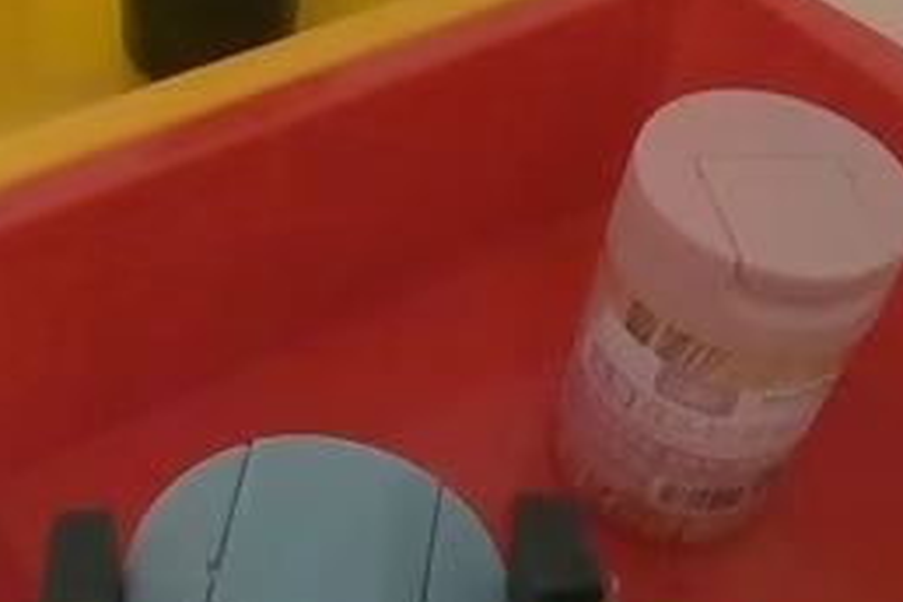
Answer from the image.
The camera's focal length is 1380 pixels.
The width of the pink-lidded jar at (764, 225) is 4.3 centimetres.
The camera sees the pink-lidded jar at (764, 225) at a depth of 22.5 centimetres.
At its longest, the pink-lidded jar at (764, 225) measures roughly 8.9 centimetres.
